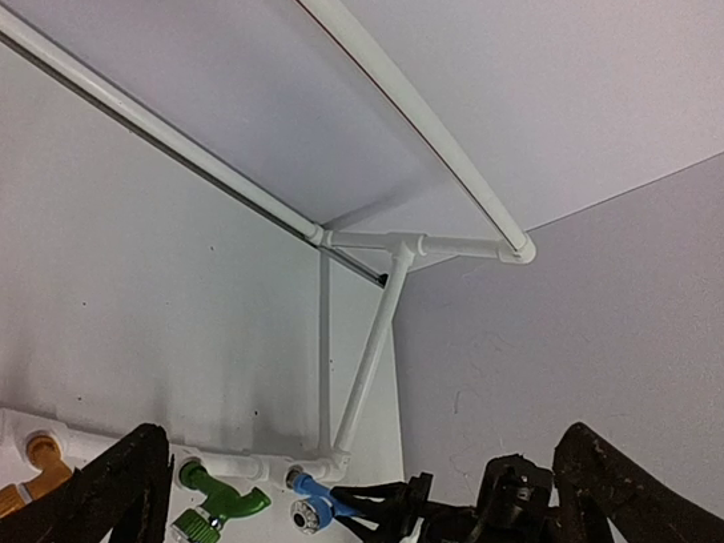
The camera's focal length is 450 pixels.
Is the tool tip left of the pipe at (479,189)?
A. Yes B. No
A.
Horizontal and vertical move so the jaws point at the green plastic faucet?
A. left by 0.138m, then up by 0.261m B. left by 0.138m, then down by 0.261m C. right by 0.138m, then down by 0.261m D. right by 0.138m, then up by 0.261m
B.
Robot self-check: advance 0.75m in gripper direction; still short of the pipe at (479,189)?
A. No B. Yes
A.
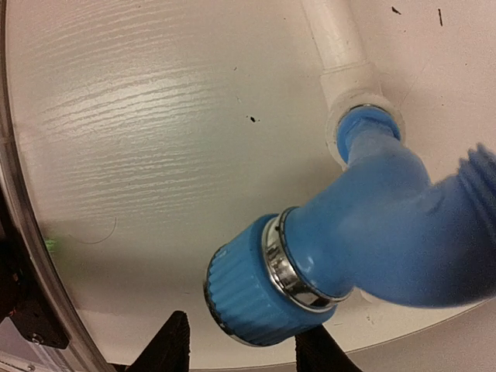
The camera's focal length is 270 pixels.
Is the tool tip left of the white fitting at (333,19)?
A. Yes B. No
A.
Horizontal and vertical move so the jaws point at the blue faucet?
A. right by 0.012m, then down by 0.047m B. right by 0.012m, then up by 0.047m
B.
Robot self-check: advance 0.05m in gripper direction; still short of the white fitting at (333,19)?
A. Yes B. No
A.
